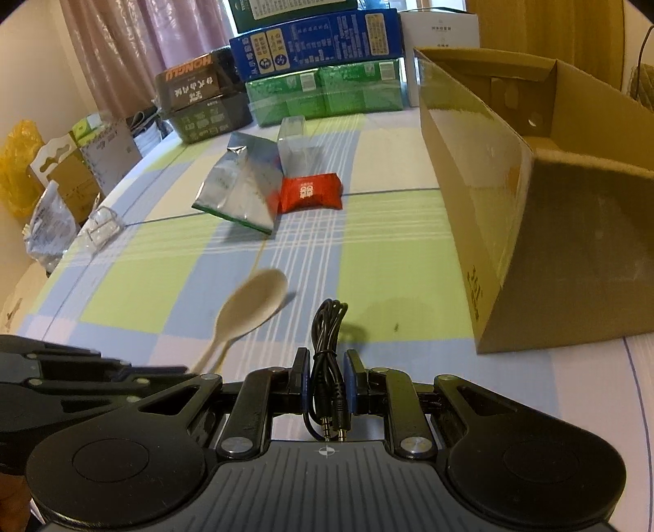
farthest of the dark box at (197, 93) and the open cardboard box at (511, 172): the dark box
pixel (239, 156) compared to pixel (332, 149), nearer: pixel (239, 156)
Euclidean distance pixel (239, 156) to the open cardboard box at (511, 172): 269 mm
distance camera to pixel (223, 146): 472 mm
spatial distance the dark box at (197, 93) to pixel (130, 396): 531 mm
